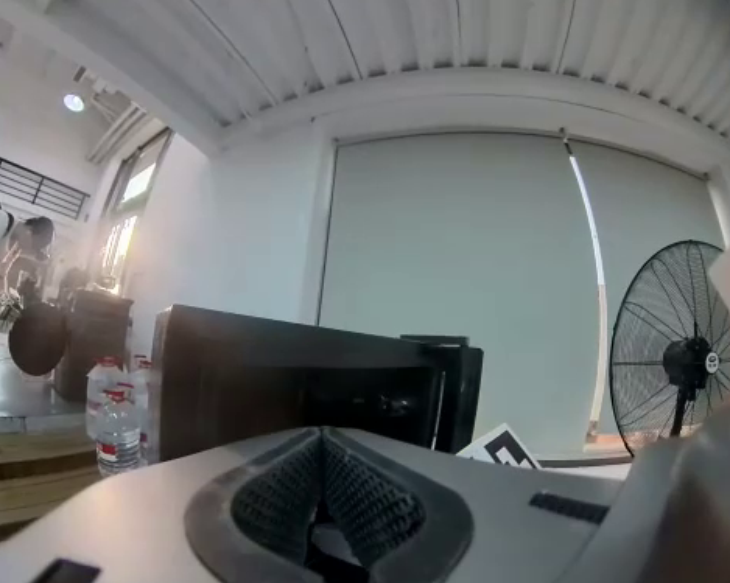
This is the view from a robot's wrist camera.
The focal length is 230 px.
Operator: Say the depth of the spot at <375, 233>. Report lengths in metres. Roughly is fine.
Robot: approximately 1.7 metres
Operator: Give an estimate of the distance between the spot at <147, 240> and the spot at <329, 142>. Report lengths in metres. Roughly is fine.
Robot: approximately 2.3 metres
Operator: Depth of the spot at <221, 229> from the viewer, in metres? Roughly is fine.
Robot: approximately 1.7 metres
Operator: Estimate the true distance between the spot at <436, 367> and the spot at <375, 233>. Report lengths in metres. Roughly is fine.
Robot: approximately 1.4 metres
